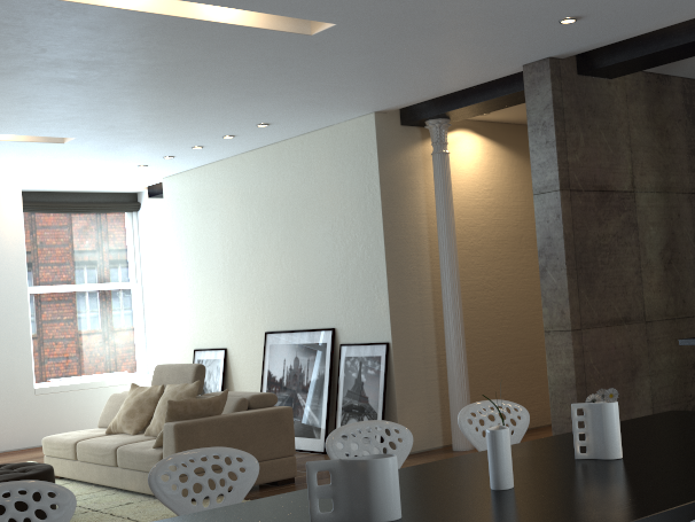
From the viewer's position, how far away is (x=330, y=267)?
373 inches

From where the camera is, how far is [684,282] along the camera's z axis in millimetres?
8006

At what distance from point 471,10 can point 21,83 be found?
3158 millimetres

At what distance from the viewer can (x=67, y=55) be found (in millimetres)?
6470

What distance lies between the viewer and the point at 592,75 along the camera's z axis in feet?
24.5

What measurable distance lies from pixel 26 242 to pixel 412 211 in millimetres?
5578

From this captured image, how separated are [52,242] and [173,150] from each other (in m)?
3.17

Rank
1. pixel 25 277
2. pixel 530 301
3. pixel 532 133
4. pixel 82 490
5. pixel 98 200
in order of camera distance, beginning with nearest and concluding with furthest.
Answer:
pixel 532 133 < pixel 82 490 < pixel 530 301 < pixel 25 277 < pixel 98 200

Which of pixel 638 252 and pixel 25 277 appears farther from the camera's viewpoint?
pixel 25 277

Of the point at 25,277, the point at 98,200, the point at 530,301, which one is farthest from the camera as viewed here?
the point at 98,200

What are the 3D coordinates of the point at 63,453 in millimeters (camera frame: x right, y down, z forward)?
(-2411, 1645, 8877)

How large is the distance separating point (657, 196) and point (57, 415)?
24.8 feet

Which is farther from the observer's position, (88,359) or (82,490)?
(88,359)

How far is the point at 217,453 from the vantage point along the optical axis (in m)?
3.72

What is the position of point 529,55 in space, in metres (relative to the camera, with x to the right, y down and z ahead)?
(1.29, -1.46, 7.18)

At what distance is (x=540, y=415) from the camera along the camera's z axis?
32.2 ft

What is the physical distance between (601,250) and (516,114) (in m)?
2.41

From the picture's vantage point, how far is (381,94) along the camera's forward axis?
819cm

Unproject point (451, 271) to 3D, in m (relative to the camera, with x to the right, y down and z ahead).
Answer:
(0.91, 0.09, 8.82)

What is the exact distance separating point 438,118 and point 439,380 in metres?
2.32

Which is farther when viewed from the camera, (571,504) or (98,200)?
(98,200)

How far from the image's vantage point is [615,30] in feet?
21.7

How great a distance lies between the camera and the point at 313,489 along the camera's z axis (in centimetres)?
271
